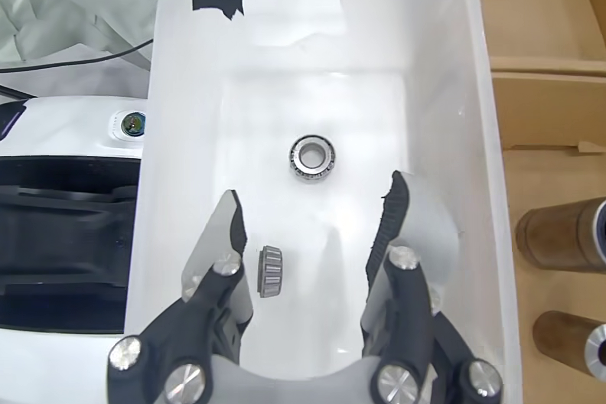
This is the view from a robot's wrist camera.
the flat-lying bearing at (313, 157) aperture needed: 3.8 cm
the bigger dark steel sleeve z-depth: 18.3 cm
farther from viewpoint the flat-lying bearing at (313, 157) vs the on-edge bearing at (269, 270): the flat-lying bearing
